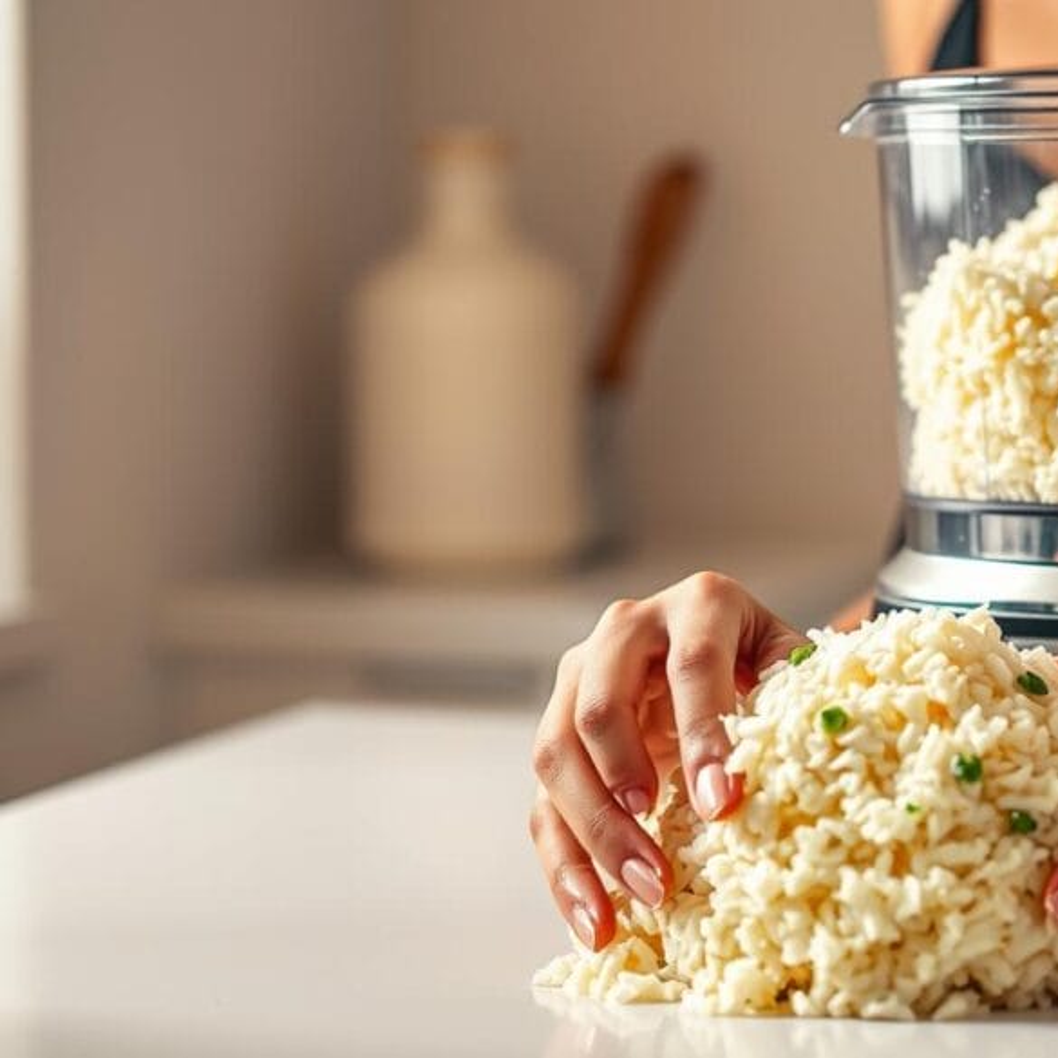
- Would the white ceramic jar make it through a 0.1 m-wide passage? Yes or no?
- No.
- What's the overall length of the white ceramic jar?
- 0.30 m.
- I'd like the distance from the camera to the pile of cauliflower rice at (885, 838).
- 1.16 m.
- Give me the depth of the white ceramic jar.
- 2.69 m.
